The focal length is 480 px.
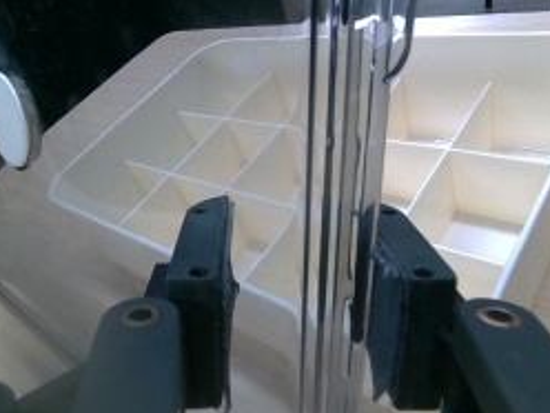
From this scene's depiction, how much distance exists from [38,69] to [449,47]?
22.6 centimetres

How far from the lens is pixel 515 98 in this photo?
286mm

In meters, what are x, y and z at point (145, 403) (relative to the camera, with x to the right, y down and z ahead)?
(-0.014, 0.021, 0.051)

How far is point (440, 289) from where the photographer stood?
74 mm

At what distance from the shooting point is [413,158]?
277 millimetres

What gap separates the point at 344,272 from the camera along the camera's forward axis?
0.082m

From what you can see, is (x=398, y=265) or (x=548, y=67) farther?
(x=548, y=67)

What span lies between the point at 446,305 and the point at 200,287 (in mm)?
38

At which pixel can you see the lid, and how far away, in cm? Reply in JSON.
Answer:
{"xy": [338, 109], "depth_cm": 7.1}

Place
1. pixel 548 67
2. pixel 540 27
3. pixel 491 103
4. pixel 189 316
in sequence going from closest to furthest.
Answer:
pixel 189 316
pixel 548 67
pixel 491 103
pixel 540 27

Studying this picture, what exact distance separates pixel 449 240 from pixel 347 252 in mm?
214

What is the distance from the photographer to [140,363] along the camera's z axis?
0.187 feet

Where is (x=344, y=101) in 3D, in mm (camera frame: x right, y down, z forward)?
(10, -15, 71)

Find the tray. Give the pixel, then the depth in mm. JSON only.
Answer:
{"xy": [486, 87], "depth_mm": 286}

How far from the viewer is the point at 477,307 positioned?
7.4 centimetres

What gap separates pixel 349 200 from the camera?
0.253 ft

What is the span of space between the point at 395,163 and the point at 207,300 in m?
0.234

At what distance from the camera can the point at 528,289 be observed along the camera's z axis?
0.696 feet

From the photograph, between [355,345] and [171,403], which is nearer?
[171,403]
